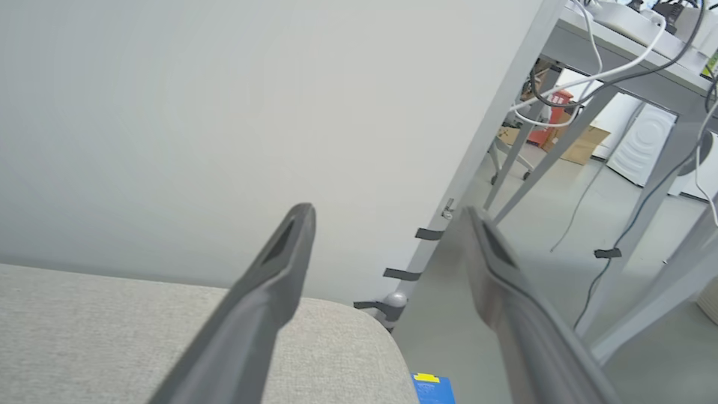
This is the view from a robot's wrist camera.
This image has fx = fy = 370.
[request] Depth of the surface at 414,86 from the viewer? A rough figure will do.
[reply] About 0.47 metres.
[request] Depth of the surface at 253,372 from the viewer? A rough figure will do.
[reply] About 0.07 metres.
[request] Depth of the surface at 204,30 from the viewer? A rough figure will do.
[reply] About 0.41 metres.
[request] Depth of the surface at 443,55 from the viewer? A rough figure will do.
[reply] About 0.45 metres.
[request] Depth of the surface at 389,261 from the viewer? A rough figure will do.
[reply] About 0.64 metres.
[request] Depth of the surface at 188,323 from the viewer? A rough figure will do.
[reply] About 0.36 metres.
